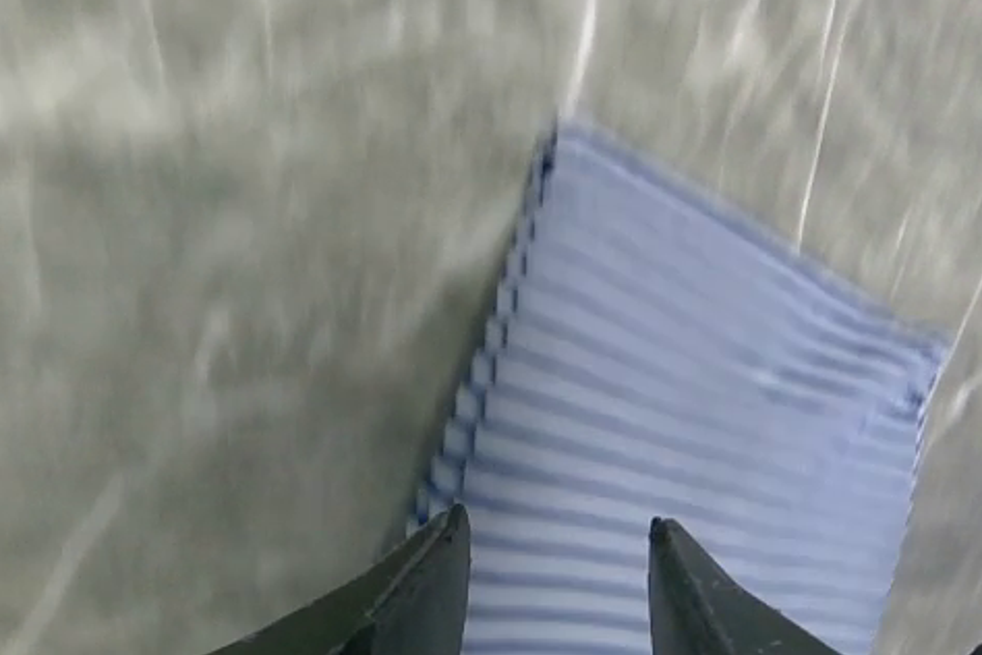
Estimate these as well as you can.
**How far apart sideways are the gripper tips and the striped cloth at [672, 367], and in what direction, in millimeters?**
My estimate is 32 millimeters to the right.

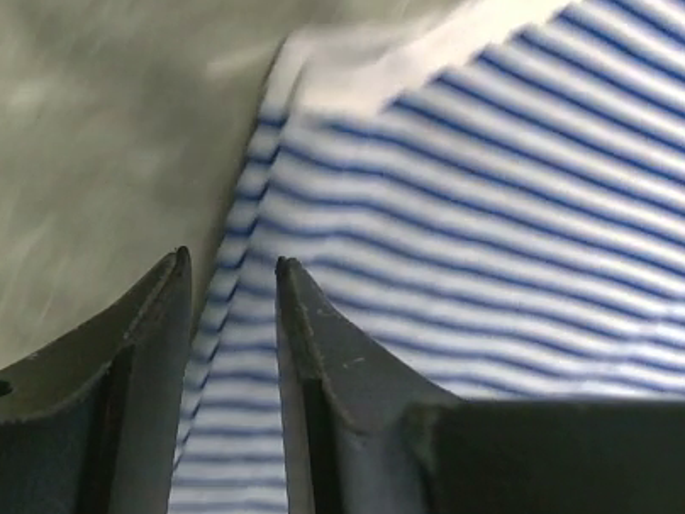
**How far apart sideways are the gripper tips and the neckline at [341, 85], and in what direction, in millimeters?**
My estimate is 26 millimeters to the right.

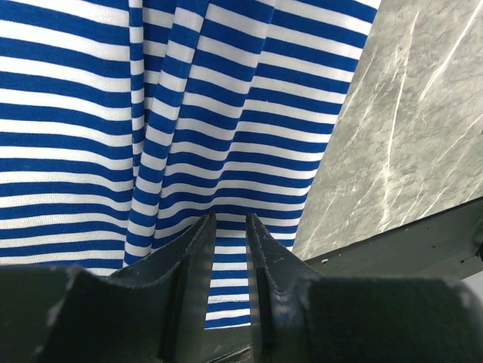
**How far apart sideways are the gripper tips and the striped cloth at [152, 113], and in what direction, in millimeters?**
My estimate is 28 millimeters to the left.

